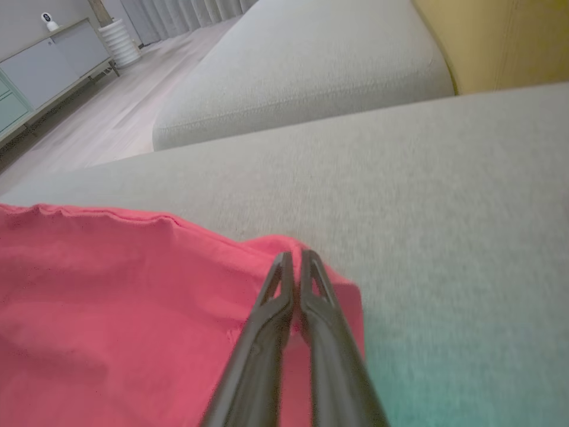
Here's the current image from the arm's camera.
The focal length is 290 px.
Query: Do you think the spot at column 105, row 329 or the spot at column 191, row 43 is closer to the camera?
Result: The spot at column 105, row 329
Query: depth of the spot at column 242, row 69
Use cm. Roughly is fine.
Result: 58 cm
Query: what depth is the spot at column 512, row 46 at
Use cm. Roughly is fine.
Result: 35 cm
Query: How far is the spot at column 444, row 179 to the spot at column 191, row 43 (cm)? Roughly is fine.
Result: 337 cm
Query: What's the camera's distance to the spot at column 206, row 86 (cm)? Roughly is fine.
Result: 58 cm
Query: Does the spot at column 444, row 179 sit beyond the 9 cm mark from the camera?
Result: Yes
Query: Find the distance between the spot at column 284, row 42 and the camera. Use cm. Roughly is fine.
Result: 61 cm
